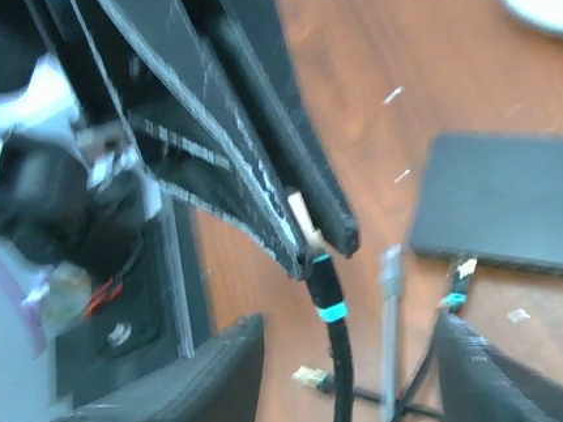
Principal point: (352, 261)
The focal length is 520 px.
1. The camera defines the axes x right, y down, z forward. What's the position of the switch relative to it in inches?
[5.0, -1.4, 13.9]
